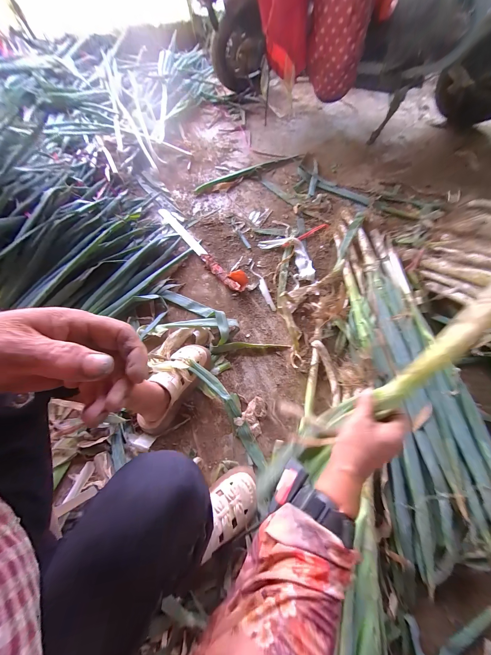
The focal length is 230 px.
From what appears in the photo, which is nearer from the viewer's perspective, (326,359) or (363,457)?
(363,457)

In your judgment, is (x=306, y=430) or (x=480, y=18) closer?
(x=306, y=430)

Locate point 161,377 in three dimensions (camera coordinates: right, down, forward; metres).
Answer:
(-0.213, 0.127, 0.582)

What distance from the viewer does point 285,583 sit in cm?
21.7

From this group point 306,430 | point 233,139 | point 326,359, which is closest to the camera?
point 306,430

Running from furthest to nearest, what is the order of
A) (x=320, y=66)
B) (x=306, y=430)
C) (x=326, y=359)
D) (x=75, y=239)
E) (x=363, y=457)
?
1. (x=320, y=66)
2. (x=75, y=239)
3. (x=326, y=359)
4. (x=306, y=430)
5. (x=363, y=457)

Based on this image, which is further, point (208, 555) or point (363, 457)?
point (208, 555)

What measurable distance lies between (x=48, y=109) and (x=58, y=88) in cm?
13.6

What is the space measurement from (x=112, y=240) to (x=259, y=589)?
902mm

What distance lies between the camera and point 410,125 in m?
1.126

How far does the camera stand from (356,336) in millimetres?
677

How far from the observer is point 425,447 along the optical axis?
1.683ft

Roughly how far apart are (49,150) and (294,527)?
1.576m

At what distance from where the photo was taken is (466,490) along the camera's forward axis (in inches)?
18.31

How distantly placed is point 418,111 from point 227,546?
6.409 feet

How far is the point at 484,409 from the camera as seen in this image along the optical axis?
0.614 meters

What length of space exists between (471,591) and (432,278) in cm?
75.7

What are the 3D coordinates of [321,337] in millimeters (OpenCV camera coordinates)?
(226, 28, 684)

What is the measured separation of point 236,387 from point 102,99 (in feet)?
4.808

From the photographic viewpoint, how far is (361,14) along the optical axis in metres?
0.708

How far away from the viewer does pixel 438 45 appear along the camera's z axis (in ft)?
2.908

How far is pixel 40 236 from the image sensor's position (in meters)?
0.719

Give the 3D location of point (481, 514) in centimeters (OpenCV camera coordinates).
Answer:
(46.1, 36.5, 44.7)
